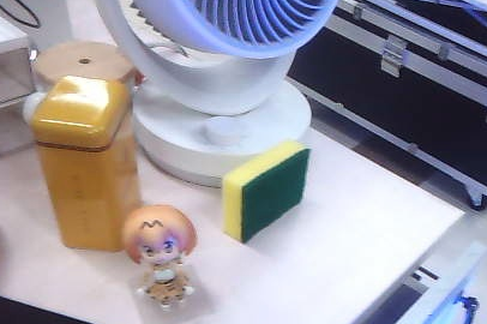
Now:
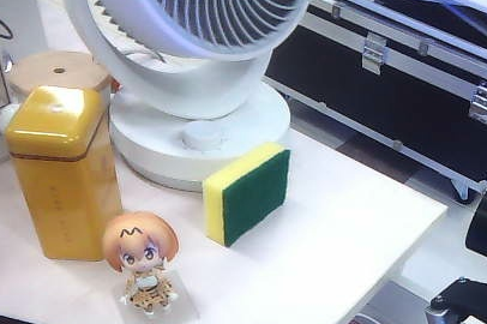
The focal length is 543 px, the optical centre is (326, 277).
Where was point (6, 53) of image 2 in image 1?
[33, 42]
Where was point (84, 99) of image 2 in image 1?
[108, 90]
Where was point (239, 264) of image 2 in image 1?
[255, 262]
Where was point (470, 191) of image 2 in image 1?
[484, 197]
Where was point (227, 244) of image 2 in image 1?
[244, 240]
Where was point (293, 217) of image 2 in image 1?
[310, 217]
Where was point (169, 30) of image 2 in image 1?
[197, 25]
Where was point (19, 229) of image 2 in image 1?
[39, 217]
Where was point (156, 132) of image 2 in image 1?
[178, 126]
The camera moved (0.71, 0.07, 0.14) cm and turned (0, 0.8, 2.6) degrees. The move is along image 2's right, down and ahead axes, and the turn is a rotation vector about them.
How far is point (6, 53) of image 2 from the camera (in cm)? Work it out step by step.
Same point in image 1: (33, 42)
Lens distortion: small
Without the rotation = (33, 42) rotated by (0, -0.8, -2.6) degrees = (13, 54)
Parallax in x = 13 - 6 = 7 px, too small to triangulate
Depth: about 70.3 cm
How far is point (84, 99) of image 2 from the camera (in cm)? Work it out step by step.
Same point in image 1: (108, 90)
Lens distortion: small
Without the rotation = (108, 90) rotated by (0, -0.8, -2.6) degrees = (91, 99)
Parallax in x = 91 - 84 = 7 px, too small to triangulate
Depth: about 46.2 cm
